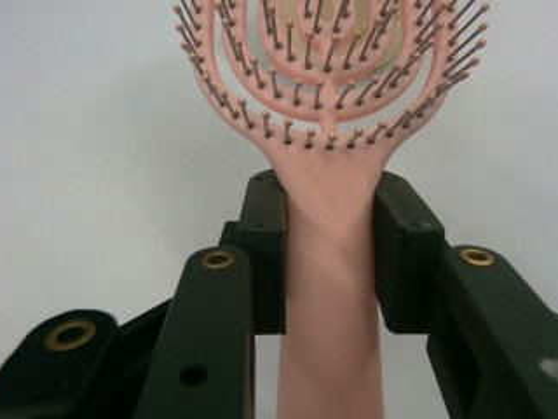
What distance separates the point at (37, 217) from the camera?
around 8.4 inches

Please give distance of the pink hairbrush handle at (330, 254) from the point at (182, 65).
around 8.8 inches

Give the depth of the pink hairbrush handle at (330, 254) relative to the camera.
around 3.4 inches

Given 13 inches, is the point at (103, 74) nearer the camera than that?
yes

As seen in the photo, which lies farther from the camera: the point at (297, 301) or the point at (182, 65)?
the point at (182, 65)

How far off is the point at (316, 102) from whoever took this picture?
around 3.2 inches

